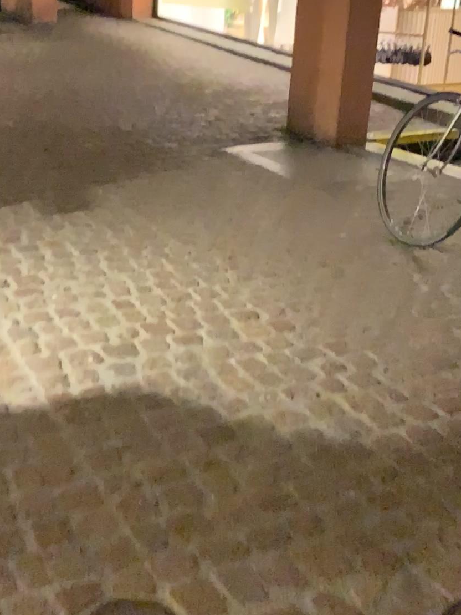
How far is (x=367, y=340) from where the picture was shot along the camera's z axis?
3070mm

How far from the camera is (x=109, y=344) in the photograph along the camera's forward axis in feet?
9.47

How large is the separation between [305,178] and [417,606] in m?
3.28

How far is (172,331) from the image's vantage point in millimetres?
3006

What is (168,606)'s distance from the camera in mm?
1825

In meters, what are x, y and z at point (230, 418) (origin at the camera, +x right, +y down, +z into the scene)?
(0.00, 0.32, 2.53)

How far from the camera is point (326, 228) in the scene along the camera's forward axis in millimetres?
4108

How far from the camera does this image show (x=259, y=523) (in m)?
2.10

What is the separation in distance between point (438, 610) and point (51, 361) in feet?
4.56

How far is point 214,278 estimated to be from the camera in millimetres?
3478

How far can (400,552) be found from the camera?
6.74 ft

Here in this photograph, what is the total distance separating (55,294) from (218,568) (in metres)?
1.53

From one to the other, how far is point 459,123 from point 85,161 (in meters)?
2.09

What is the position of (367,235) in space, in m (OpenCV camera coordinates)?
(0.62, -0.32, 4.02)

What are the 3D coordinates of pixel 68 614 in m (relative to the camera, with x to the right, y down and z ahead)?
(-0.32, 0.61, 1.78)

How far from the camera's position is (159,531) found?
2.04m
